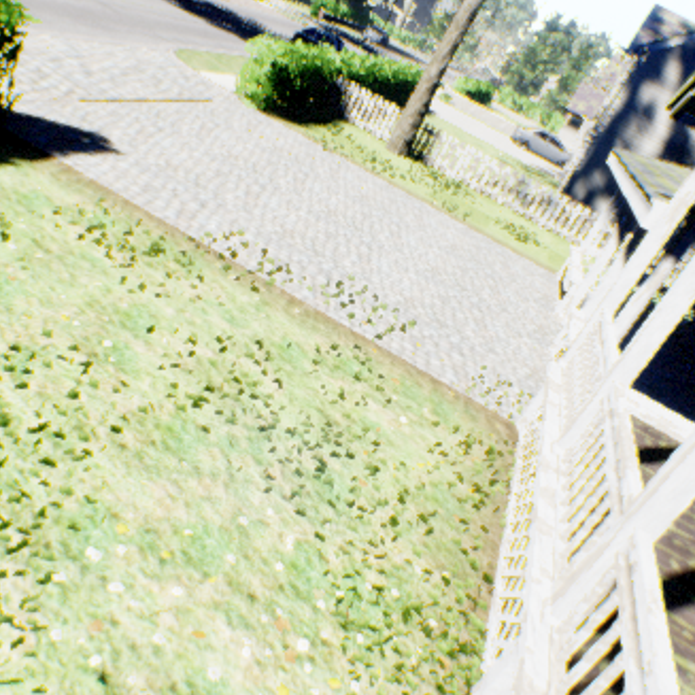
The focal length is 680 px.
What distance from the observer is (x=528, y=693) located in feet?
13.4

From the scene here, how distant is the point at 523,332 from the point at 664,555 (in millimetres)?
7343

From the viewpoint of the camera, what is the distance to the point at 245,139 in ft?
53.8

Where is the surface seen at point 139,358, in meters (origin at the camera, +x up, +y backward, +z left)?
(-0.11, -7.12, 2.18)

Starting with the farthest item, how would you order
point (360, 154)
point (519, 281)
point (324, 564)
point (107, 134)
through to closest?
point (360, 154) > point (519, 281) > point (107, 134) > point (324, 564)

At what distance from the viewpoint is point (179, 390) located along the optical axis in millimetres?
6966

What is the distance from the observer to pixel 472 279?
14.9 m

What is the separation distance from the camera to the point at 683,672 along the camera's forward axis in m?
5.04

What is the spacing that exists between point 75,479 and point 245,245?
19.8ft

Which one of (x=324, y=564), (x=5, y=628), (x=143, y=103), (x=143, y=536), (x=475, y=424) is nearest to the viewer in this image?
(x=5, y=628)

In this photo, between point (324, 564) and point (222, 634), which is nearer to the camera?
point (222, 634)

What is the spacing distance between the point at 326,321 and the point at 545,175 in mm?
31845

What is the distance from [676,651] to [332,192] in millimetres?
12494

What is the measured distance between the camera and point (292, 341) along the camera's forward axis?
8897mm

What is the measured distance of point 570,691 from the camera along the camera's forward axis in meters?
4.37

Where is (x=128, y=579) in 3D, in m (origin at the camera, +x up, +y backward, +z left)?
(-1.65, -4.85, 1.56)

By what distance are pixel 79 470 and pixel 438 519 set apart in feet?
11.7

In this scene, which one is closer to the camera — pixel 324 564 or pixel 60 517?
pixel 60 517

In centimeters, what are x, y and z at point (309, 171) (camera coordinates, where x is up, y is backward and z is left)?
(429, -1652, 93)

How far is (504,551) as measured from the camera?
272 inches

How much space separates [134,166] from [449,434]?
7.18m

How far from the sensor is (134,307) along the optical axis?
792cm

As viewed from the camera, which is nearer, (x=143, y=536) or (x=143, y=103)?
(x=143, y=536)
